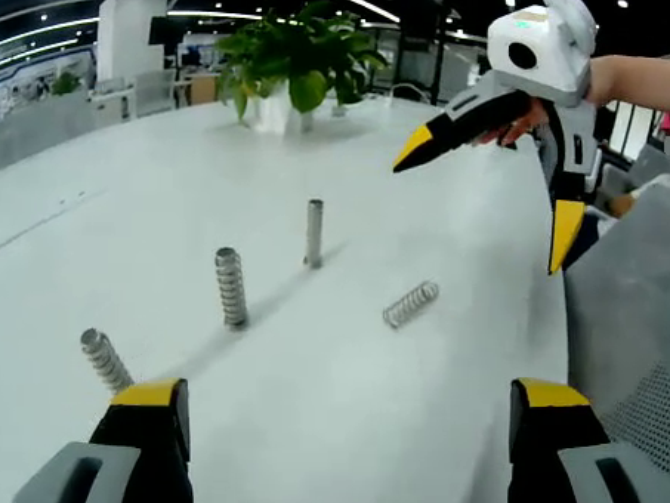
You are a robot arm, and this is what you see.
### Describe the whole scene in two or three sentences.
Three metal pins stand upright on a white table, two of them with springs around them and one bare, while another spring lies on its side nearby. Gripper fingers with yellow parts show at the bottom edge, and a second gripper with yellow tips is at the upper right, near a person's arm. A leafy green potted plant stands at the back of the table in a bright indoor space that looks like an office.

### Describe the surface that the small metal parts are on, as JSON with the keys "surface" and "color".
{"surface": "table", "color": "white"}

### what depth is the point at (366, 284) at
25.1 centimetres

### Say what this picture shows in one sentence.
It shows a white table with upright metal pins and coil springs, a potted plant behind them, and two grippers with yellow parts in view.

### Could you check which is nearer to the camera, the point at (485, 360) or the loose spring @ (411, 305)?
the point at (485, 360)

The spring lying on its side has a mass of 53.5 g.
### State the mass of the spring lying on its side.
The spring lying on its side has a mass of 53.5 g.

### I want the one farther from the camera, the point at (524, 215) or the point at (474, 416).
the point at (524, 215)

